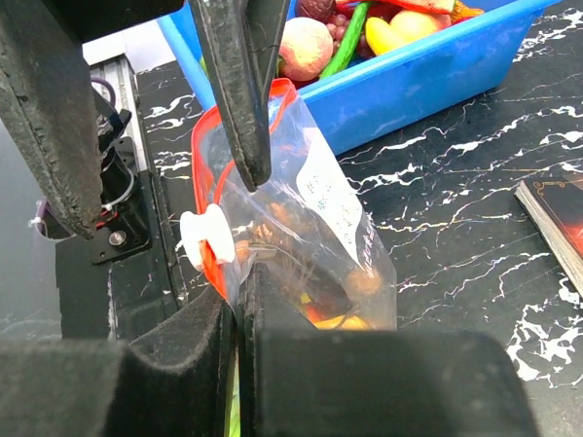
Q1. The point at 160,111 to the point at 72,309, how far? In cm, please. Leave out the unit.
A1. 31.0

Q2. So how far away from us is the point at 72,309 in this picture? In cm, please. Leave out the unit.
A2. 41.9

Q3. Find the depth of the point at 75,306. In cm, please. Leave out the unit.
A3. 42.1

Q4. Tell me how far it is between the point at 36,109 and the point at 75,306. In cm, please. Leave out the unit.
A4. 39.0

